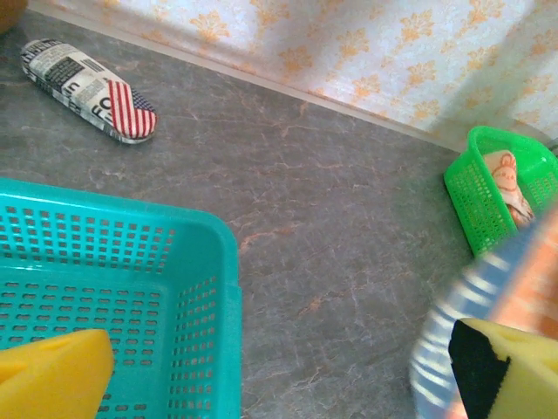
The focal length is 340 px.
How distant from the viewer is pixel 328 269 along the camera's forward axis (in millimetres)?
451

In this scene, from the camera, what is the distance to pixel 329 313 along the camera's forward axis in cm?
42.3

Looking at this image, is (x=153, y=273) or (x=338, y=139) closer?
(x=153, y=273)

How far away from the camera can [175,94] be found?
47.2 centimetres

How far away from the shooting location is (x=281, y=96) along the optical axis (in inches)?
22.11

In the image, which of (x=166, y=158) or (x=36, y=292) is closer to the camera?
(x=36, y=292)

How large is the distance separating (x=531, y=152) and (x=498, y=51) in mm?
230

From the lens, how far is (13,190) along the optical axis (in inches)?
9.40

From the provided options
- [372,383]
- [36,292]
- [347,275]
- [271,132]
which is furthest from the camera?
[271,132]

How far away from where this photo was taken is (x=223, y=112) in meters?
0.495

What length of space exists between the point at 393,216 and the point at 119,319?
0.415 m

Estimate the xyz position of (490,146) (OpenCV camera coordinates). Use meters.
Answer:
(0.398, -0.118, 0.628)

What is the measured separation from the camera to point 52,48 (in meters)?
0.384

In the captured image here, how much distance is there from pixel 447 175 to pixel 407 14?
28.4 centimetres

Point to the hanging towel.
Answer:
(475, 292)

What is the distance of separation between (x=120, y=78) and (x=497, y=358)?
19.41 inches

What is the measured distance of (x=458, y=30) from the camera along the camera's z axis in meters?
0.521

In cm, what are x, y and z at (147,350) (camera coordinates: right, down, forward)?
(-12.1, 13.3, 32.4)
